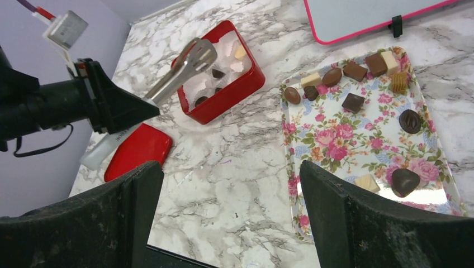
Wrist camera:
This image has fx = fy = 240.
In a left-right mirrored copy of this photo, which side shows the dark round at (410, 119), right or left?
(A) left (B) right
A
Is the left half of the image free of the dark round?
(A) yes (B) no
A
